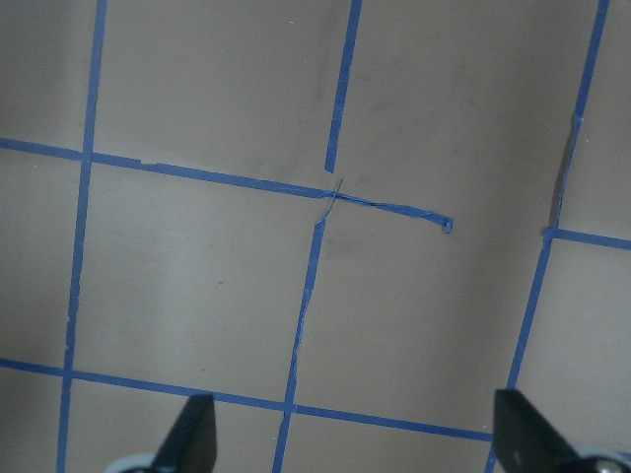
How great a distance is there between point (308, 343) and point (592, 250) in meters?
0.31

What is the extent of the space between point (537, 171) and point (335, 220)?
8.31 inches

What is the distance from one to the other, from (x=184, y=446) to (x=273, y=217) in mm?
366

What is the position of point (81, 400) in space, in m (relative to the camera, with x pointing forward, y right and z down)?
(0.504, -0.260, 0.179)

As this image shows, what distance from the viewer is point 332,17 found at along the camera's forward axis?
442 millimetres

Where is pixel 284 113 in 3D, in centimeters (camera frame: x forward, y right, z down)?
(45.6, -3.2, -12.4)

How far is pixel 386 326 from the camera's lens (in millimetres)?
491

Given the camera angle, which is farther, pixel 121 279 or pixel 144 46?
pixel 121 279

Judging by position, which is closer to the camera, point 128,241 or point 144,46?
point 144,46

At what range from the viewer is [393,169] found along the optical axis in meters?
0.47

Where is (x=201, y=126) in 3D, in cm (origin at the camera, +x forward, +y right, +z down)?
(45.8, -11.5, -11.2)

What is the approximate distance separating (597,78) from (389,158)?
21.8cm

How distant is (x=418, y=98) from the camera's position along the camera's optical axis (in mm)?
454

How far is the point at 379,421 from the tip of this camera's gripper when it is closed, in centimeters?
38.1

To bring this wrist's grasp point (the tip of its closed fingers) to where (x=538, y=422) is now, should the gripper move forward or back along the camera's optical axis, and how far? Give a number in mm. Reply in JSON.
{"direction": "back", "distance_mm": 38}

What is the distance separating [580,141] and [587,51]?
86mm

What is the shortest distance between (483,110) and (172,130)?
312mm

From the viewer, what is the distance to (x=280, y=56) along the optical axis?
448 millimetres

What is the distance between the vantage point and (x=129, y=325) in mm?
491

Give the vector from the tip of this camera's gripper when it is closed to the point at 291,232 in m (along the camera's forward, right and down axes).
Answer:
(0.315, -0.039, -0.064)

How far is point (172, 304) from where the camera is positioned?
48.7cm

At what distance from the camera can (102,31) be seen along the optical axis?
1.457ft

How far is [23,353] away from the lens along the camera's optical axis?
0.49 m

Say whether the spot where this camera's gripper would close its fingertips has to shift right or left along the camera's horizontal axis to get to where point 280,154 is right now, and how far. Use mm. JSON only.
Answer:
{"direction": "left", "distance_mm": 49}
